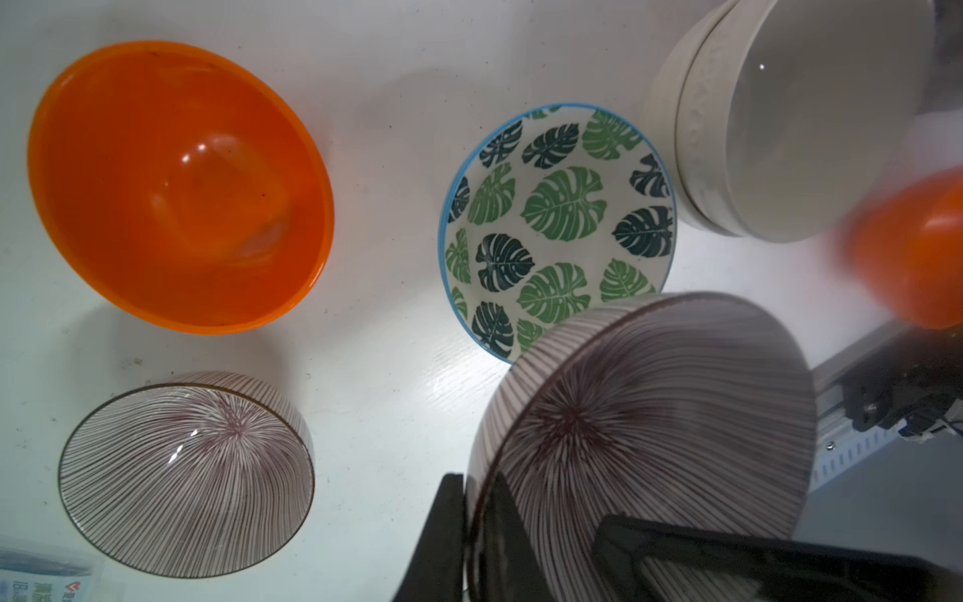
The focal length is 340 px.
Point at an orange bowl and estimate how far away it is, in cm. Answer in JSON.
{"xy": [182, 186], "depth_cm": 17.7}
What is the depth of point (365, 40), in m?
0.19
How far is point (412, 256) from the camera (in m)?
0.22
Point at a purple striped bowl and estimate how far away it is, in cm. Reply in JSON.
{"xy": [188, 460], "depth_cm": 20.8}
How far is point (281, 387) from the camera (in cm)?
23.0
